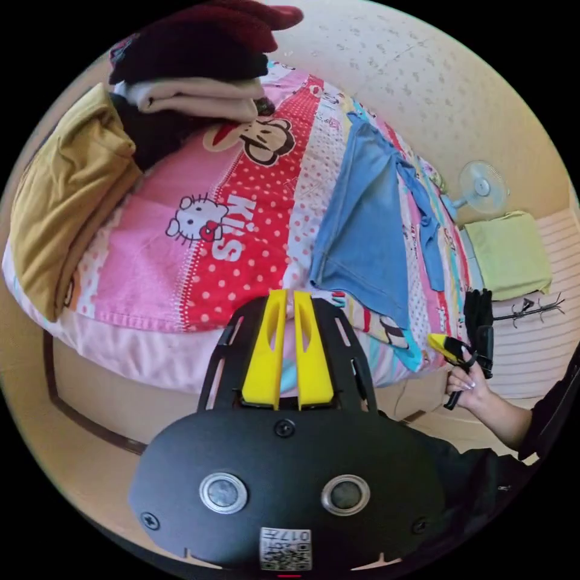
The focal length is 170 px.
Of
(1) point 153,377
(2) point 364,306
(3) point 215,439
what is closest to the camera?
(3) point 215,439

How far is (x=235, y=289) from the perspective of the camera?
186mm

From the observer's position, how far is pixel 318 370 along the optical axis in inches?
2.82

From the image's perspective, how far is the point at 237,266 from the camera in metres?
0.194

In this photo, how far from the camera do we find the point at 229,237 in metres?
0.197

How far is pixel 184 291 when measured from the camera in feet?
0.529

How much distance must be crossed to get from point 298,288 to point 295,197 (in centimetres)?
15.7

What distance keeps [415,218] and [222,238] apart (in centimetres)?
68.5

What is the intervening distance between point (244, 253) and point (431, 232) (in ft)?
2.303

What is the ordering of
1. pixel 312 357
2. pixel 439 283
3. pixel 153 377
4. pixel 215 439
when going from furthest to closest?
pixel 439 283 → pixel 153 377 → pixel 312 357 → pixel 215 439

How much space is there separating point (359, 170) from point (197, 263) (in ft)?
1.461

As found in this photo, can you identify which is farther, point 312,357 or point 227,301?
point 227,301

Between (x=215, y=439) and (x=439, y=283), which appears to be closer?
(x=215, y=439)

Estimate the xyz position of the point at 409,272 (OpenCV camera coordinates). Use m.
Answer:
(0.327, -0.064, 0.403)

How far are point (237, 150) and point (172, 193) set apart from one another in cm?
14.4

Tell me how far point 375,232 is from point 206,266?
1.082 ft

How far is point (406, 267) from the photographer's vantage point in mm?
360

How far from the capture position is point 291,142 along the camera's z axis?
276mm

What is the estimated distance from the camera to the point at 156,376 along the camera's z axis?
5.81 inches

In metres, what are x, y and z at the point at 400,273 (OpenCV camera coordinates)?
(0.250, -0.050, 0.343)

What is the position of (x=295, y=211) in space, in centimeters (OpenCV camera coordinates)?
(0.5, -13.1, 24.8)

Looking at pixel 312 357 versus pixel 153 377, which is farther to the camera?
pixel 153 377

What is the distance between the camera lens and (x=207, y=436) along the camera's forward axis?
0.040 metres
